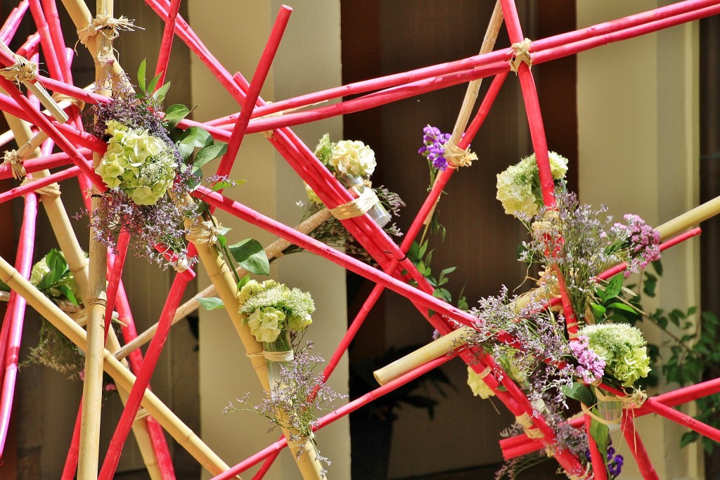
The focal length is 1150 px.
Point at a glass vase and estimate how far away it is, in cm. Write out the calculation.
Pixel: (277, 358)
Endpoints: (271, 394), (282, 330)
Size in pixels = sqrt((282 - 271)^2 + (394 - 330)^2) = 65 px
Real size ≈ 12.4 cm
Depth = focal length * real size / size in pixels = 1150 * 12.4 / 65 = 219.4 cm
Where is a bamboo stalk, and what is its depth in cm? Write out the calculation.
Pixel: (210, 289)
Endpoints: (115, 355), (328, 211)
Size in pixels = sqrt((328 - 115)^2 + (355 - 211)^2) = 257 px
Real size ≈ 58.5 cm
Depth = focal length * real size / size in pixels = 1150 * 58.5 / 257 = 261.8 cm
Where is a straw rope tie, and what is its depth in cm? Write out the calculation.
Pixel: (105, 28)
Endpoints: (78, 34), (133, 21)
Size in pixels = sqrt((133 - 78)^2 + (34 - 21)^2) = 57 px
Real size ≈ 10.1 cm
Depth = focal length * real size / size in pixels = 1150 * 10.1 / 57 = 203.8 cm
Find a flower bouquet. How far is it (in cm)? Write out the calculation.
Pixel: (275, 322)
Endpoints: (270, 280), (280, 386)
Size in pixels = sqrt((280 - 270)^2 + (386 - 280)^2) = 106 px
Real size ≈ 20.3 cm
Depth = focal length * real size / size in pixels = 1150 * 20.3 / 106 = 220.2 cm
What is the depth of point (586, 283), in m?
2.197
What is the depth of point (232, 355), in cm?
314.2
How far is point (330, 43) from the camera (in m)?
3.092
